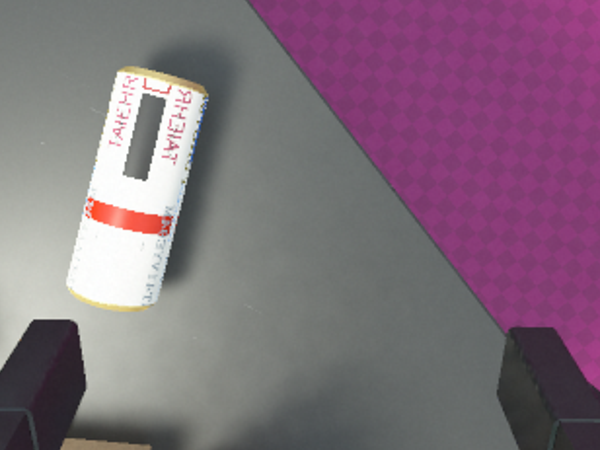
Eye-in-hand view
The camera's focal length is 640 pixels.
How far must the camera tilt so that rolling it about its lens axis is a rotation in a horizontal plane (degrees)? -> about 7°
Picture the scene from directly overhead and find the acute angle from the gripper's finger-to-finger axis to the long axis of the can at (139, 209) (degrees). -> about 76°
